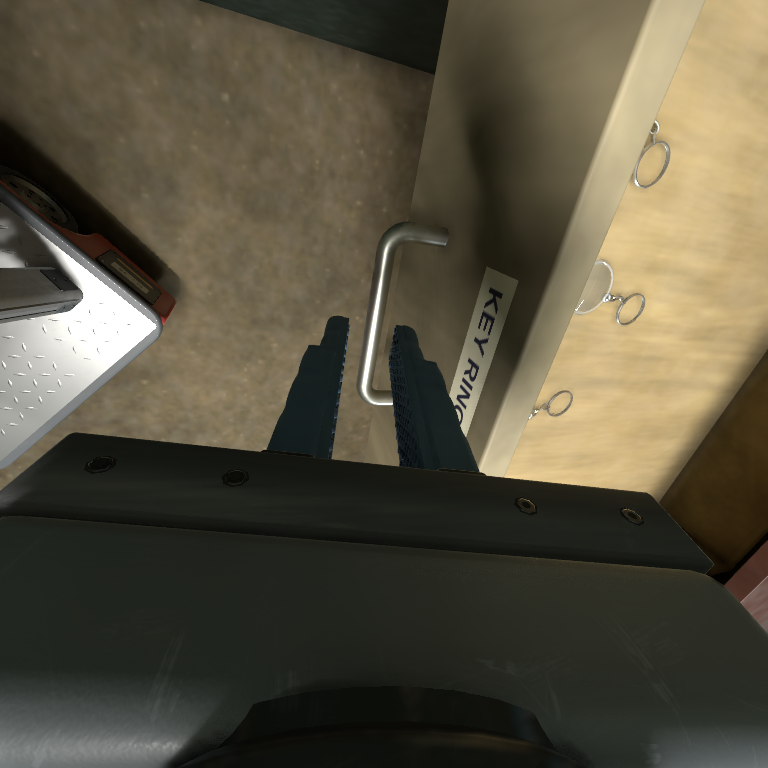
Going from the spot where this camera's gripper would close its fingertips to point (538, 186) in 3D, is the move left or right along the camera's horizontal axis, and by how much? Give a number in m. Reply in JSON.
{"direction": "right", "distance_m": 0.068}

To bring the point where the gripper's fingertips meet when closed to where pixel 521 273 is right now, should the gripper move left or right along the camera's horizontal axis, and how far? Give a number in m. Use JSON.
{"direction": "right", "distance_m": 0.065}

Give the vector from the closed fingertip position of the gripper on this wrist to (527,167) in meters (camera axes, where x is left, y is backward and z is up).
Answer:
(-0.066, 0.057, 0.064)

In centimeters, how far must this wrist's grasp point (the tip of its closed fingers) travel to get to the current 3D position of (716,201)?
33.1

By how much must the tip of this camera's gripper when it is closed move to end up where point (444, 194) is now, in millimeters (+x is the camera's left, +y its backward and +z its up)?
(-43, -8, 87)

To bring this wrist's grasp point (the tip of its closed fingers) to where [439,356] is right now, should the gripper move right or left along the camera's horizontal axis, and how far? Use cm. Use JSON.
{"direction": "right", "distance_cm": 4.1}

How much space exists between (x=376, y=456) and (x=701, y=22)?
14.84 inches

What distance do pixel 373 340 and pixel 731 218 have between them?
1.135 ft

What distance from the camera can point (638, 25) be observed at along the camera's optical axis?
106mm

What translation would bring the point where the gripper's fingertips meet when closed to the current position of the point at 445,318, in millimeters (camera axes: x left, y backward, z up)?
(-44, -6, 14)

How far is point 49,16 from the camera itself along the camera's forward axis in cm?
63.5

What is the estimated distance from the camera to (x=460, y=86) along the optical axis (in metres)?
0.199

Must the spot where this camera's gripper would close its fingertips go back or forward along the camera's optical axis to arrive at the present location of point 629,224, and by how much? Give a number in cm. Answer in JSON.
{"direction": "forward", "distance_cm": 8.9}

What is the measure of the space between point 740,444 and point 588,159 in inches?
20.85

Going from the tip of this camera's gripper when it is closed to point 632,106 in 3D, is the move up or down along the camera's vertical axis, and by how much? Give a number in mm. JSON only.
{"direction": "up", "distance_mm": 62}

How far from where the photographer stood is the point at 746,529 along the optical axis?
1.490ft

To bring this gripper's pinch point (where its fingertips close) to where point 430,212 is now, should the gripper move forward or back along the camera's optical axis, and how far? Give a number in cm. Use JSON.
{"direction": "forward", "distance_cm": 2.6}

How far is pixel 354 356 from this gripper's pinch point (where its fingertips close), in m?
0.931

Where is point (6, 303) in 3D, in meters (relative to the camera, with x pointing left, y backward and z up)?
(0.535, -0.521, 0.114)

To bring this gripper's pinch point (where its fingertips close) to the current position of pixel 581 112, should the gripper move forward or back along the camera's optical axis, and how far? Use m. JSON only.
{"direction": "back", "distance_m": 0.082}
